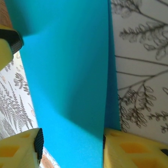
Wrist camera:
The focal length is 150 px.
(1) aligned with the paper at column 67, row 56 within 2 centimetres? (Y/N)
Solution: N
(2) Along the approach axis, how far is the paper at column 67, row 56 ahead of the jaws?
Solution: Around 2.2 centimetres
